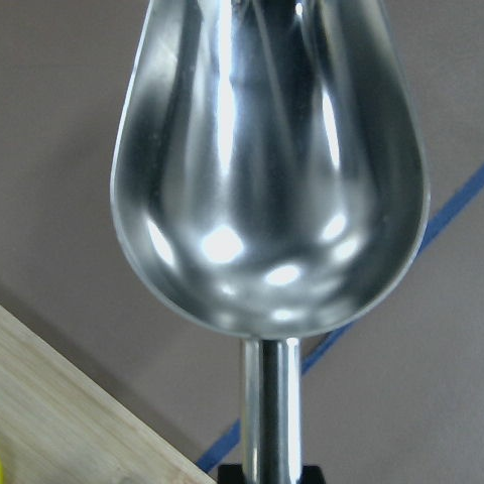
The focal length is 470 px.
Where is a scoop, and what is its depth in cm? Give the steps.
Position in the image: (270, 187)
Endpoints: (121, 242), (418, 242)
Size in the image = 418 − 121 = 297 px
True size ≈ 8.1 cm
Distance from the camera = focal length × true size ÷ size in the image = 470 × 8.1 ÷ 297 = 12.8 cm
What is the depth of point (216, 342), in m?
0.28
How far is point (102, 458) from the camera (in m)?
0.26
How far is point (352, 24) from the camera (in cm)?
14.9
